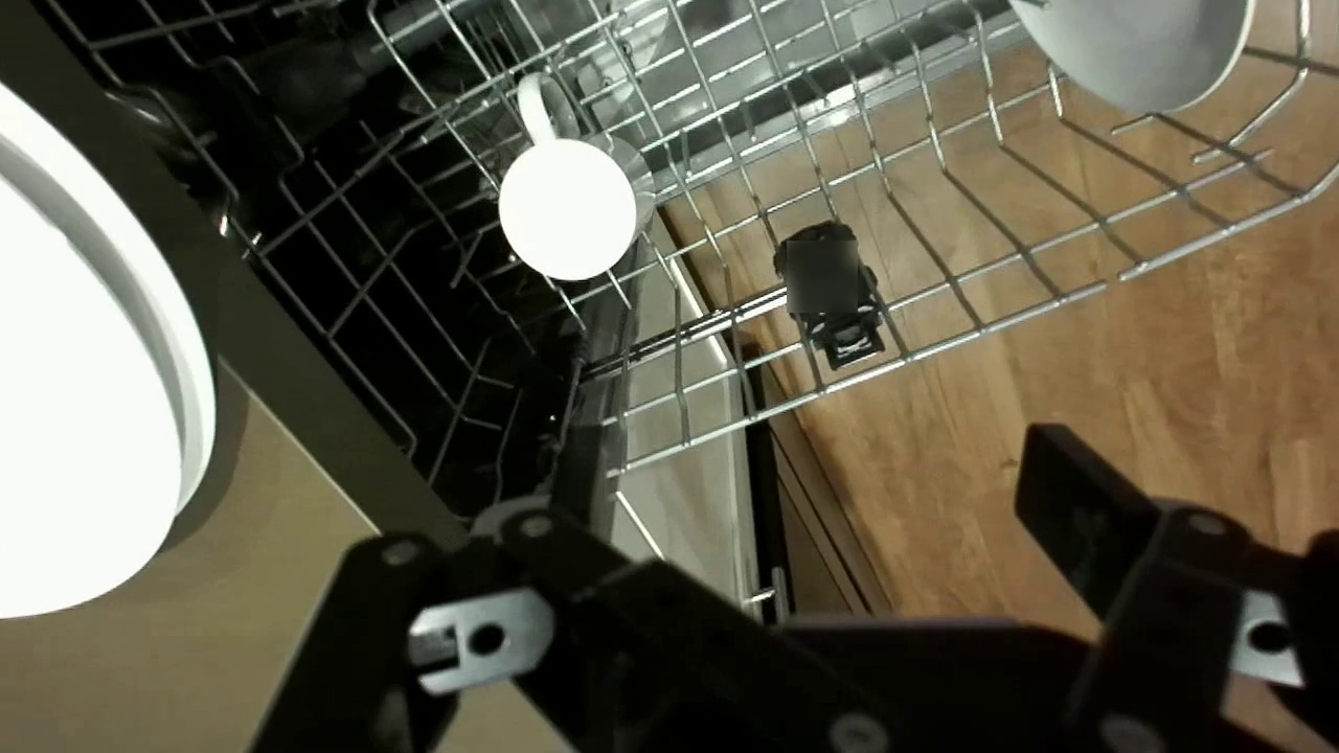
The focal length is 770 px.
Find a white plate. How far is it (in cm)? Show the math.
Location: (48, 170)
Edges: (19, 97), (210, 456)
Size in the image = √((210 − 19)² + (456 − 97)²) = 407 px
Physical size ≈ 11.0 cm
Distance from the camera = focal length × physical size / size in the image = 770 × 11.0 / 407 = 20.8 cm
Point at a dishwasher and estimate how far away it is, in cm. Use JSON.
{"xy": [322, 113], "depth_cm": 45.7}
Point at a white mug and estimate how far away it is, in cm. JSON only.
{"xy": [579, 184], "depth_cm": 43.7}
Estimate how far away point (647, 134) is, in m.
0.54
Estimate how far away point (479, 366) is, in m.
0.58
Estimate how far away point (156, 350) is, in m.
0.22
